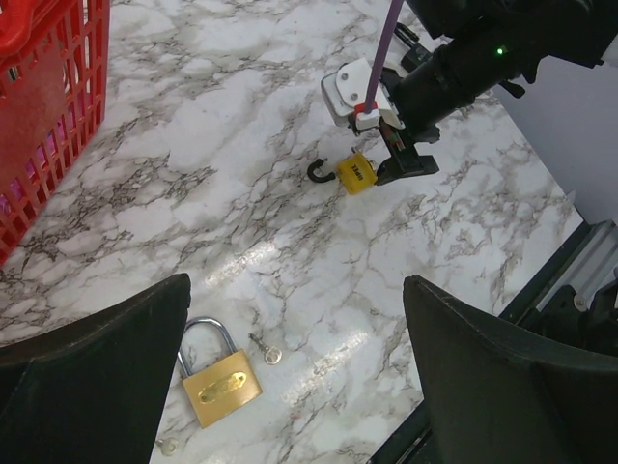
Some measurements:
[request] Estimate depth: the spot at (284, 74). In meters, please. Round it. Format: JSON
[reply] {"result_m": 0.54}
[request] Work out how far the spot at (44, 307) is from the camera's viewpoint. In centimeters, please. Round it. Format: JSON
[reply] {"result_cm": 35}
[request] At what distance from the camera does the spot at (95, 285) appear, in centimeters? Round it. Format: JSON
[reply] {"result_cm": 37}
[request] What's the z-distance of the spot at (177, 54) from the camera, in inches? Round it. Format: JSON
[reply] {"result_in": 19}
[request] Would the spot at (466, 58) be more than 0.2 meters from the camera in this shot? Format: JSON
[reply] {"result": true}
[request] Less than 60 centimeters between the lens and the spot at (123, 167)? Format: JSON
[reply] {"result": true}
